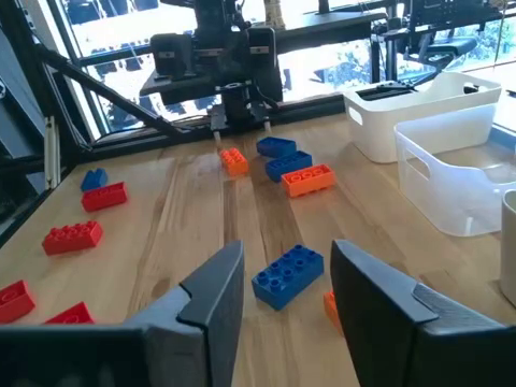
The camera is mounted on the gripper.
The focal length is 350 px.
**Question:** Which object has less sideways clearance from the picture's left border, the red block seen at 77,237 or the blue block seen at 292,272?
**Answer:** the red block

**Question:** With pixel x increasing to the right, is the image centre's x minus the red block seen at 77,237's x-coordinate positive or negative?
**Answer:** positive

